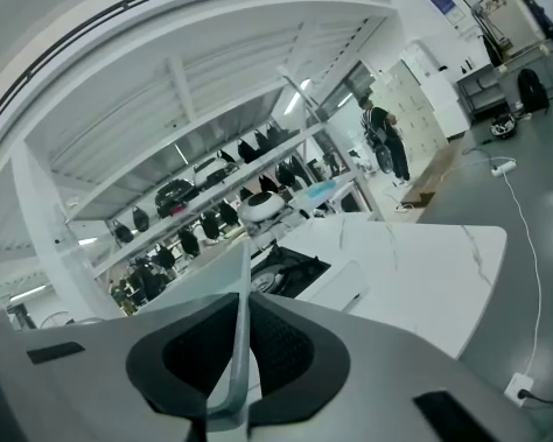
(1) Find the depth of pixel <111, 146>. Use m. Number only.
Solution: 1.568
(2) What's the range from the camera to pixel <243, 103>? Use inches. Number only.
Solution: 40.3
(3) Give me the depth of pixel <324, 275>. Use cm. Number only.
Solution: 28.3
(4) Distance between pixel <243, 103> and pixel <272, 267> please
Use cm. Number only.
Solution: 111.1
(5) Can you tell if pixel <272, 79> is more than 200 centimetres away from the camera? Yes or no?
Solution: yes
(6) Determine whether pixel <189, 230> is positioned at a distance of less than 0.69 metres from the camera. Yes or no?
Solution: no
